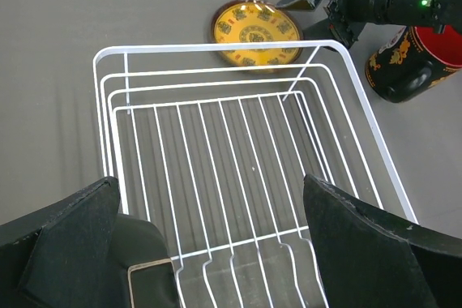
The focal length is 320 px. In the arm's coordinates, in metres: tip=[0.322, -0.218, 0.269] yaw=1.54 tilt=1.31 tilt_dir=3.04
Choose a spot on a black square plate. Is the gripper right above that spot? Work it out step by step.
Black square plate: at (151, 297)
Going straight down, the gripper lands at: (163, 238)
Gap right in the picture ~ -0.013 m
Gap up in the picture ~ -0.050 m
Picture right, in the arm's axes = (cos(yaw), sin(yaw)) = (cos(1.54), sin(1.54)) = (0.031, 1.000)
Picture up, in the arm's axes = (-sin(yaw), cos(yaw)) = (-1.000, 0.031)
Move = gap right * picture right + gap up * picture up = -0.013 * (0.031, 1.000) + (-0.050) * (-1.000, 0.031) = (0.050, -0.015) m
New position = tip + move = (0.322, -0.218) + (0.050, -0.015) = (0.372, -0.233) m
Distance to move = sqrt(0.050**2 + (-0.015)**2) = 0.052 m
Lined up (within 0.02 m)? 0.052 >= 0.02, so no
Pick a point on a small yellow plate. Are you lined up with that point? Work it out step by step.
Small yellow plate: at (256, 32)
Going straight down, the gripper lands at: (163, 238)
Gap right in the picture ~ 0.139 m
Gap up in the picture ~ 0.342 m
Picture right, in the arm's axes = (cos(yaw), sin(yaw)) = (cos(1.54), sin(1.54)) = (0.031, 1.000)
Picture up, in the arm's axes = (-sin(yaw), cos(yaw)) = (-1.000, 0.031)
Move = gap right * picture right + gap up * picture up = 0.139 * (0.031, 1.000) + 0.342 * (-1.000, 0.031) = (-0.338, 0.150) m
New position = tip + move = (0.322, -0.218) + (-0.338, 0.150) = (-0.016, -0.068) m
Distance to move = sqrt((-0.338)**2 + 0.150**2) = 0.370 m
Lined up (within 0.02 m)? 0.370 >= 0.02, so no
